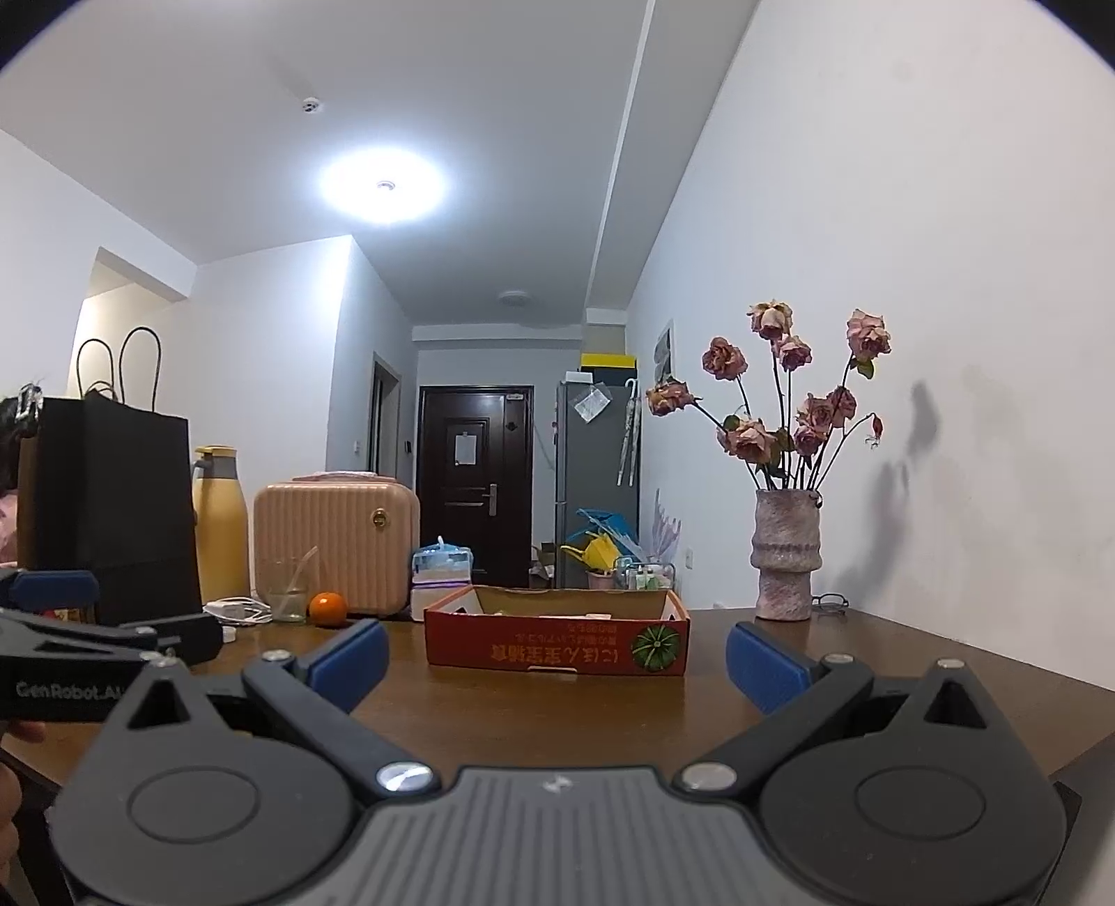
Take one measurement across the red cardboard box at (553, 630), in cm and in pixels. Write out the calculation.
True size ≈ 32.6 cm
Endpoints: (424, 627), (689, 634)
Size in the image = sqrt((689 - 424)^2 + (634 - 627)^2) = 265 px
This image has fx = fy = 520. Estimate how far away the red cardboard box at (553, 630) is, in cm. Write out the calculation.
Distance = focal length * true size / size in the image = 520 * 32.6 / 265 = 64.0 cm
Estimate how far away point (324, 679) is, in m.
0.10
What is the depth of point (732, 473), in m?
1.75
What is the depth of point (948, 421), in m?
0.67
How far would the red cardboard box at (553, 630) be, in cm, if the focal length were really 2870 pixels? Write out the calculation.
Distance = focal length * true size / size in the image = 2870 * 32.6 / 265 = 353.1 cm
